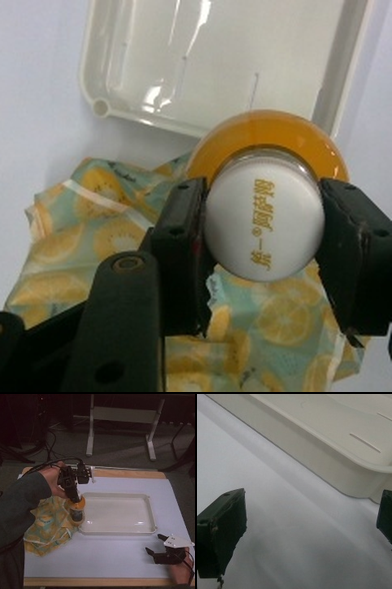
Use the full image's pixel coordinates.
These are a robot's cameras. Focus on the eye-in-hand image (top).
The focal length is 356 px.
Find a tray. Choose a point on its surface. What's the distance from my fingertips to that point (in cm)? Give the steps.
Where the fingertips would meet: pixel (260, 220), depth ≈ 11.4 cm
Tray: pixel (129, 105), depth ≈ 31.2 cm
Ahead = object depth − fingertip depth = 31.2 − 11.4 = 19.8 cm
Right of the fingertips ≈ -9.8 cm
Down from the fingertips ≈ -8.8 cm
Straight-line distance = √(ahead² + right² + down²) = √(19.8² + (-9.8)² + (-8.8)²) = 23.8 cm
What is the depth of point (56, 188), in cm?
27.9
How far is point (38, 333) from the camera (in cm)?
6.5
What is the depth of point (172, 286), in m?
0.079
